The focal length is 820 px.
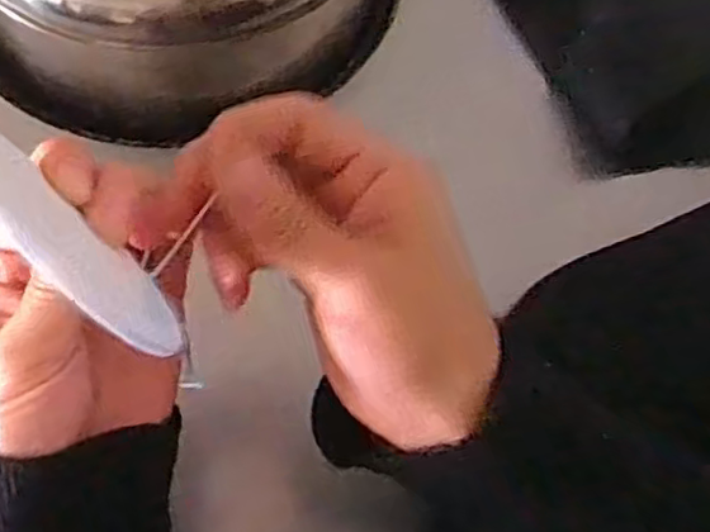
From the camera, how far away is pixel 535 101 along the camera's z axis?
1.621ft

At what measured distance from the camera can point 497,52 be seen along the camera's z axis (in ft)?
1.627

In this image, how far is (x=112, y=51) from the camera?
0.405 m

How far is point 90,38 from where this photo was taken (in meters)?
0.399

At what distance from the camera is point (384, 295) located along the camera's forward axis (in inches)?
9.06

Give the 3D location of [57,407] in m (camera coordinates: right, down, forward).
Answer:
(-0.081, 0.037, 0.225)

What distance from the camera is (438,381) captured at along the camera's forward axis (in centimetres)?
23.4

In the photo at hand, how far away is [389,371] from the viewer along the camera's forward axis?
0.234m

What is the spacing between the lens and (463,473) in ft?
1.451

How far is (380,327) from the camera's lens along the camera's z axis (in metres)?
0.231
